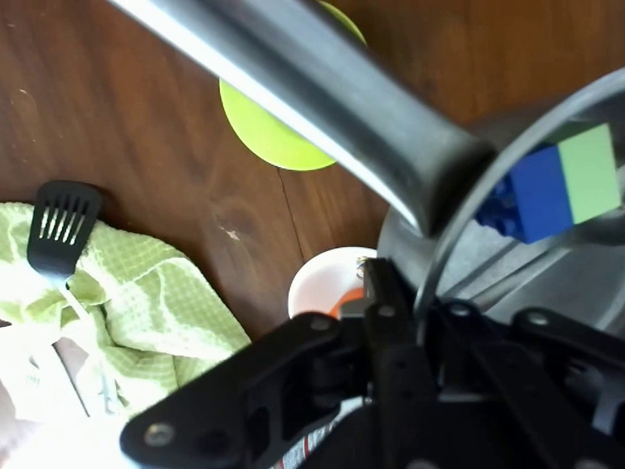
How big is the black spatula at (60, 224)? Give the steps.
Actual size ≈ 10.7 cm
Endpoints: (43, 276), (75, 182)
Size in pixels = sqrt((75 - 43)^2 + (276 - 182)^2) = 99 px
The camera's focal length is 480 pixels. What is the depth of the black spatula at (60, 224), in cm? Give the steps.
Depth = focal length * actual size / size in pixels = 480 * 10.7 / 99 = 51.9 cm
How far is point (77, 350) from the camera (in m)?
0.630
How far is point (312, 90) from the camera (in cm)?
11.6
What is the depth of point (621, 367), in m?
0.102
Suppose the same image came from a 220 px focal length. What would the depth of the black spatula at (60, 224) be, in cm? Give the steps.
Depth = focal length * actual size / size in pixels = 220 * 10.7 / 99 = 23.8 cm
